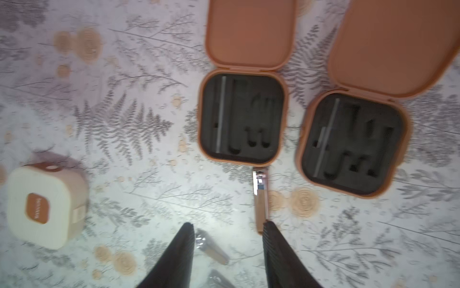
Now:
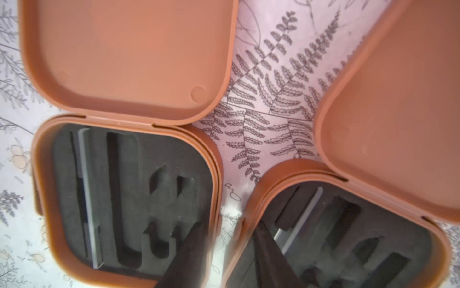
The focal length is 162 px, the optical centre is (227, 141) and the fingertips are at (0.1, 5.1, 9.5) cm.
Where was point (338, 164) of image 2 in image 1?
[343, 84]
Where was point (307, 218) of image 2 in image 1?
[334, 116]
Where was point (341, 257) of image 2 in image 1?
[358, 138]
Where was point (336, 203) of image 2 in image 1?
[348, 109]
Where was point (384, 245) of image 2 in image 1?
[377, 123]
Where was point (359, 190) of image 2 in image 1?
[355, 93]
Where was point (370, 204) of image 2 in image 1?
[362, 101]
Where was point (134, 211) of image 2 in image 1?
[240, 119]
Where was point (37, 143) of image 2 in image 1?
[204, 83]
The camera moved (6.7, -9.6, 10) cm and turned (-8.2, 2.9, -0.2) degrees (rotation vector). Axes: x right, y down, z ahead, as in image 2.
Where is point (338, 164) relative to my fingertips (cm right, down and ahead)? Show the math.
Match in image 1: (343, 84)
Lens distortion: small, but non-square pixels can throw off triangulation
Depth ~ 7.9 cm
Right of the camera = (x - centre x) * depth / focal length = (338 - 227) * 7.9 / 162 = 5.4 cm
Down from the camera = (y - centre y) * depth / focal length = (164 - 141) * 7.9 / 162 = 1.1 cm
From the fingertips = (right, down, depth) - fingertips = (5.4, 1.1, 7.9) - (0.1, 5.1, 9.5) = (5.3, -4.0, -1.6) cm
Would closing now pinch that exact spot? no
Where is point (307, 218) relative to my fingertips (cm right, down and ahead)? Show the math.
Match in image 1: (334, 116)
Lens distortion: small
With the camera's turn undone = (334, 116) rotated by (8.2, -2.9, 0.2) degrees = (326, 93)
Parallax in y = 93 - 218 = -125 px
Pixels from centre = 93 - 141 = -48 px
Depth = (focal length * move down - pixels from centre * move ahead) / parallax = (162 * (-9.6) - (-48) * 10) / (-125) = (-1555.2 - (-480)) / (-125) = -1075.2 / (-125) = 8.6 cm
Right of the camera ~ 4.3 cm
Down from the camera ~ 3.8 cm
From the fingertips = (right, down, depth) - fingertips = (4.3, 3.8, 8.6) - (0.1, 5.1, 9.5) = (4.2, -1.3, -0.9) cm
Would closing now pinch that exact spot? maybe
